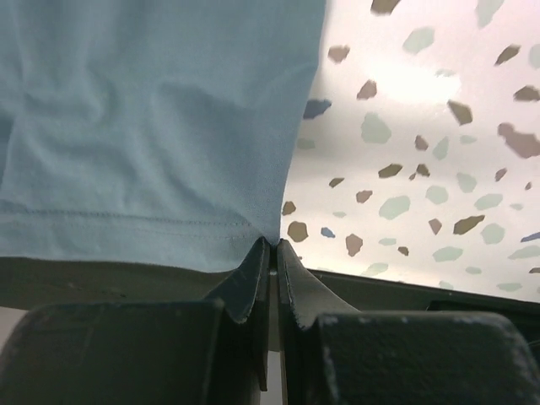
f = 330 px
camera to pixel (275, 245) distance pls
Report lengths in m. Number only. 0.143
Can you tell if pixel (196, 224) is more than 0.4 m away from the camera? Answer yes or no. No
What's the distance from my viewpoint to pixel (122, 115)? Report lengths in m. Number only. 0.188
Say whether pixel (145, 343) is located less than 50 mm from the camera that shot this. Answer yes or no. Yes
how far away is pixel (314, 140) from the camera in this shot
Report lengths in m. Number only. 0.191
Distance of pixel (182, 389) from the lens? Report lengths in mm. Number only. 29
